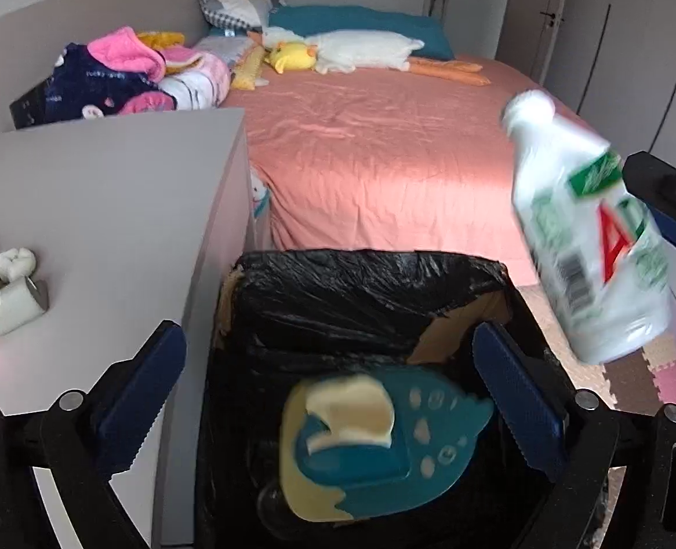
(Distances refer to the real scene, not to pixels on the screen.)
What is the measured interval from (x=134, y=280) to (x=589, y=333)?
0.289 m

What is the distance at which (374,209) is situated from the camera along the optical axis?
930 millimetres

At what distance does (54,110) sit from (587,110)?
2.785 metres

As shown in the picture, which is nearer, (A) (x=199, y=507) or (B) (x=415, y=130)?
(A) (x=199, y=507)

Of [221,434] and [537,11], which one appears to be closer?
[221,434]

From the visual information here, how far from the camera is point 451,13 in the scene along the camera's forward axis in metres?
3.145

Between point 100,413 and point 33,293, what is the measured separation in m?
0.211

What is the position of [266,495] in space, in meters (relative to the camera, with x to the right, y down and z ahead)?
(-0.081, 0.263, 0.358)

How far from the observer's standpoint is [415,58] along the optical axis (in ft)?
5.029

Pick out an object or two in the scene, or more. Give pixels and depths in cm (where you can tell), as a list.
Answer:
- black bag (365, 282): 40.3 cm
- pink sheet (377, 154): 92.8 cm
- bottle (585, 235)

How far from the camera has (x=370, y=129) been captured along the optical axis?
40.33 inches

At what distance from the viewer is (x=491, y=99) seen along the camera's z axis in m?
1.332

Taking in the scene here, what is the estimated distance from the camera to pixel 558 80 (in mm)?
2064

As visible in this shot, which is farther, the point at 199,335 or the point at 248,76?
the point at 248,76

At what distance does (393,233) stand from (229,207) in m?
0.657

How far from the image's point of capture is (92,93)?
48.7cm

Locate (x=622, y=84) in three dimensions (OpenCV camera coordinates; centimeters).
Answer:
(179.3, -110.8, 145.6)

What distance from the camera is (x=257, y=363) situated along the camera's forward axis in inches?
16.37
